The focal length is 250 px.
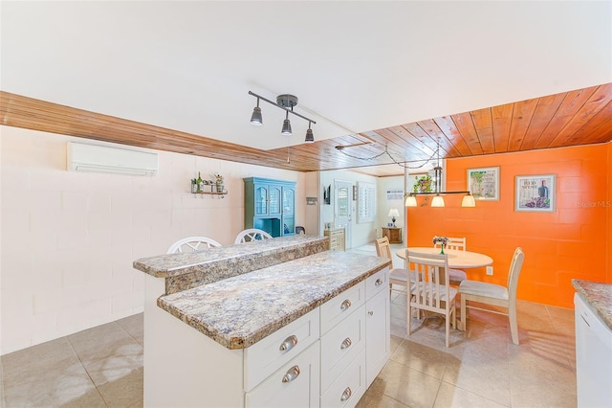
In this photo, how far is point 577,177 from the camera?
318 centimetres

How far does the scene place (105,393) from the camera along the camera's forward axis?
1890 millimetres

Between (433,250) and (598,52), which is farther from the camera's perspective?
(433,250)

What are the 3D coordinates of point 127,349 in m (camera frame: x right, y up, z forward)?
(-1.74, -1.42, 2.45)

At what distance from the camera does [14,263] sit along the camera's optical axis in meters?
2.44

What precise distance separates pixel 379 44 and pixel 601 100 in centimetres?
190

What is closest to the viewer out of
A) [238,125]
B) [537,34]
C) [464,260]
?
[537,34]

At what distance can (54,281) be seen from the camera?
2.66 metres

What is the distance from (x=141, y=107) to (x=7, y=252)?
201 centimetres

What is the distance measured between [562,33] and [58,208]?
13.7 feet

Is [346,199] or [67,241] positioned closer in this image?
[67,241]

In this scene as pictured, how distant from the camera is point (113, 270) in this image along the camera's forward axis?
10.00 feet

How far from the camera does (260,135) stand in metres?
2.82

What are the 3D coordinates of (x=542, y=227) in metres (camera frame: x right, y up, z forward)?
(3.20, -0.32, 3.39)

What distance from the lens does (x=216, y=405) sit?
3.37 feet

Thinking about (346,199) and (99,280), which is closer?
(99,280)

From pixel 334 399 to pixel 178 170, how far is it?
133 inches

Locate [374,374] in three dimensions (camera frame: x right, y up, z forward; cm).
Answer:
(51, -127, 188)

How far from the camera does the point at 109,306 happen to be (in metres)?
3.01

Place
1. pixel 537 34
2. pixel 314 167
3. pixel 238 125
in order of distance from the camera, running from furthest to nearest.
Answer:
pixel 314 167
pixel 238 125
pixel 537 34

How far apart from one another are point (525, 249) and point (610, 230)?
83cm

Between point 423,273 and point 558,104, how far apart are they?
5.78 ft

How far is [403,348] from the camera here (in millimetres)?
2443
